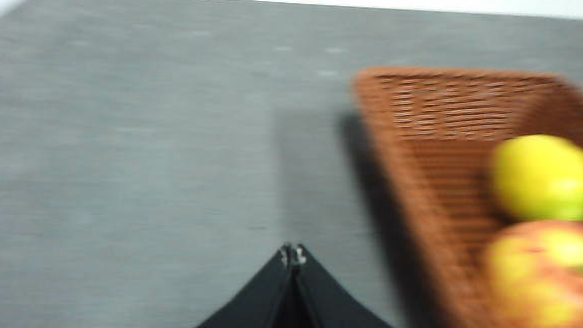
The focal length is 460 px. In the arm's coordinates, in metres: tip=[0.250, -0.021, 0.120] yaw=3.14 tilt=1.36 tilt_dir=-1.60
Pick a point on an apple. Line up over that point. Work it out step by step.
Apple: pixel (553, 282)
Where the gripper would land: below the picture
Gap right in the picture ≈ 0.130 m
Gap up in the picture ≈ 0.056 m
Picture right, in the arm's axes = (cos(yaw), sin(yaw)) = (cos(3.14), sin(3.14)) = (-1.000, 0.002)
Picture up, in the arm's axes = (-sin(yaw), cos(yaw)) = (-0.002, -1.000)
Move = gap right × picture right + gap up × picture up = 0.130 × (-1.000, 0.002) + 0.056 × (-0.002, -1.000) = (-0.130, -0.056) m
Goal = tip + move = (0.250, -0.021) + (-0.130, -0.056) = (0.120, -0.077) m
Distance to move = √((-0.130)² + (-0.056)²) = 0.142 m
Lined up to begin with (within 0.02 m)? 0.142 ≥ 0.02, so no
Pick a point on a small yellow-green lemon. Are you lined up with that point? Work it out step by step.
Small yellow-green lemon: pixel (547, 178)
Where the gripper would land: below the picture
Gap right in the picture ≈ 0.158 m
Gap up in the picture ≈ 0.130 m
Picture right, in the arm's axes = (cos(yaw), sin(yaw)) = (cos(3.14), sin(3.14)) = (-1.000, 0.002)
Picture up, in the arm's axes = (-sin(yaw), cos(yaw)) = (-0.002, -1.000)
Move = gap right × picture right + gap up × picture up = 0.158 × (-1.000, 0.002) + 0.130 × (-0.002, -1.000) = (-0.158, -0.130) m
Goal = tip + move = (0.250, -0.021) + (-0.158, -0.130) = (0.092, -0.151) m
Distance to move = √((-0.158)² + (-0.130)²) = 0.205 m
Lined up (within 0.02 m)? 0.205 ≥ 0.02, so no
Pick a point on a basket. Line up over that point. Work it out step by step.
Basket: pixel (427, 147)
Where the gripper would land: below the picture
Gap right in the picture ≈ 0.123 m
Gap up in the picture ≈ 0.234 m
Picture right, in the arm's axes = (cos(yaw), sin(yaw)) = (cos(3.14), sin(3.14)) = (-1.000, 0.002)
Picture up, in the arm's axes = (-sin(yaw), cos(yaw)) = (-0.002, -1.000)
Move = gap right × picture right + gap up × picture up = 0.123 × (-1.000, 0.002) + 0.234 × (-0.002, -1.000) = (-0.123, -0.234) m
Goal = tip + move = (0.250, -0.021) + (-0.123, -0.234) = (0.127, -0.255) m
Distance to move = √((-0.123)² + (-0.234)²) = 0.264 m
Lined up to begin with (within 0.02 m)? 0.264 ≥ 0.02, so no
